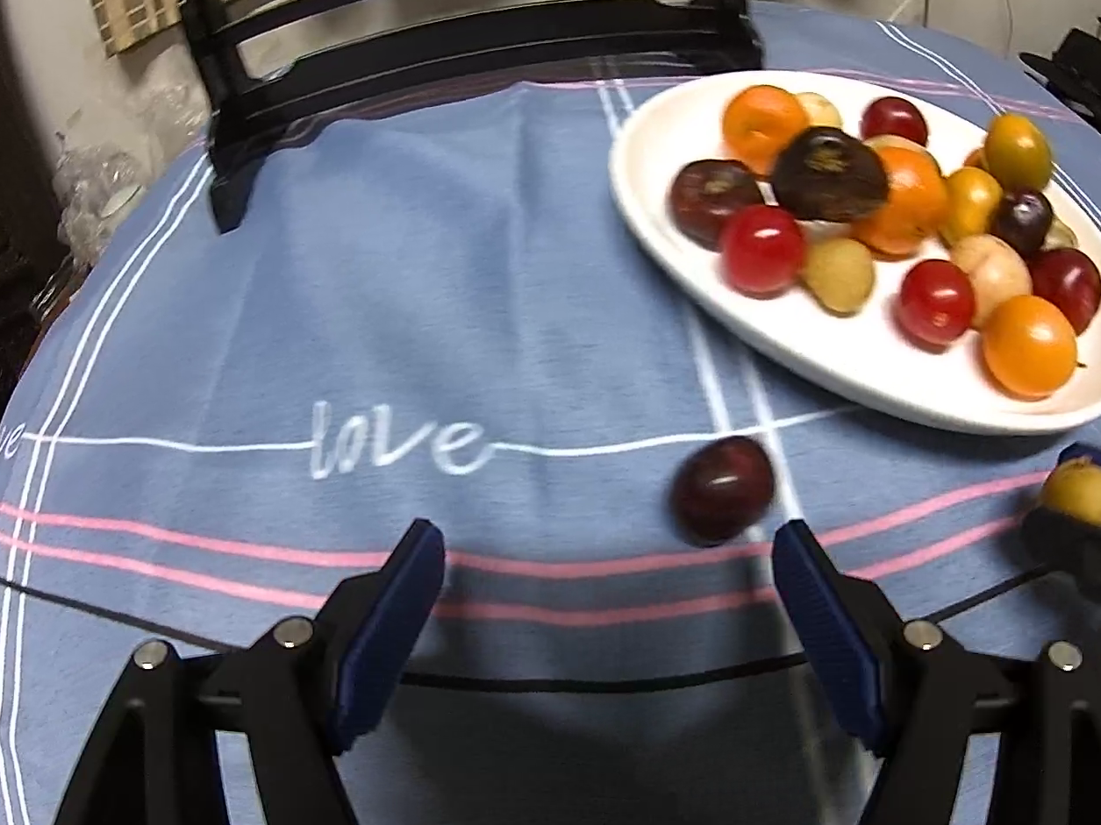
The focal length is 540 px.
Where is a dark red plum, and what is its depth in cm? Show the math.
Location: (723, 491)
Edges: (669, 516), (772, 465)
Size in the image = √((772 − 669)² + (516 − 465)²) = 115 px
Physical size ≈ 3.0 cm
Distance = focal length × physical size / size in the image = 540 × 3.0 / 115 = 14.1 cm
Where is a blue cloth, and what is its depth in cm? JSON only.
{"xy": [300, 317], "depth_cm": 19.5}
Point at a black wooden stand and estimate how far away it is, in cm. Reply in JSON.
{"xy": [467, 28], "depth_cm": 27.9}
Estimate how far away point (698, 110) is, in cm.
25.2
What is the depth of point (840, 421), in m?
0.161
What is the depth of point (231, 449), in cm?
15.9
